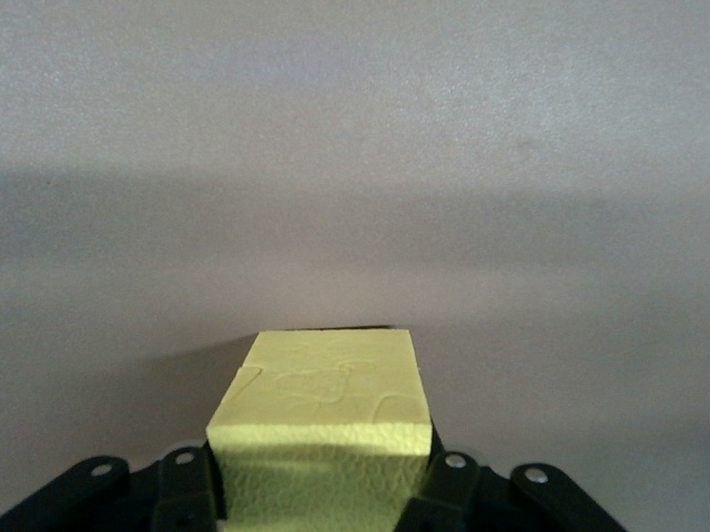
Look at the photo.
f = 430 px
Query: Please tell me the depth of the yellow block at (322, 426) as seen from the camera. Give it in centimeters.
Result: 11.0 cm.
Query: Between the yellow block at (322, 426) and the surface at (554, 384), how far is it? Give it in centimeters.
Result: 13.0 cm.
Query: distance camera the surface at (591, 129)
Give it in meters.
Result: 0.166 m.
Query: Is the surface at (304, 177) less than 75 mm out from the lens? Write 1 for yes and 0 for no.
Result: 0
